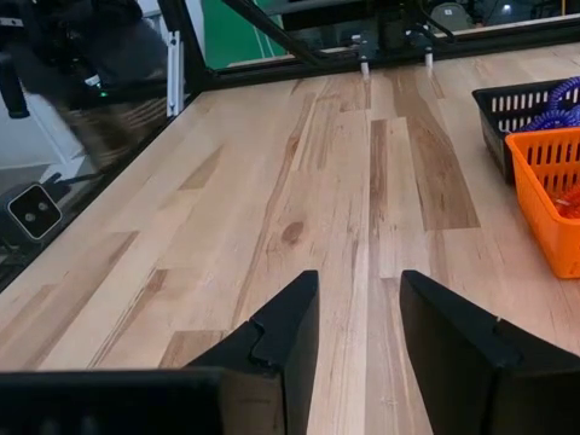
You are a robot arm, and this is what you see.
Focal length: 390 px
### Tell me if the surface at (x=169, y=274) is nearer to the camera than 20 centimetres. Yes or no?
no

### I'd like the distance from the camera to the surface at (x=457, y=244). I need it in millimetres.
282 millimetres

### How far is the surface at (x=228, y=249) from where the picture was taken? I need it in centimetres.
34.0 centimetres

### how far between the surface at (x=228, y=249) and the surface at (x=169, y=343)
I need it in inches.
3.7 inches

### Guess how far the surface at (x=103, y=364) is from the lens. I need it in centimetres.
26.9 centimetres

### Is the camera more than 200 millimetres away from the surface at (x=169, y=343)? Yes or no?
yes

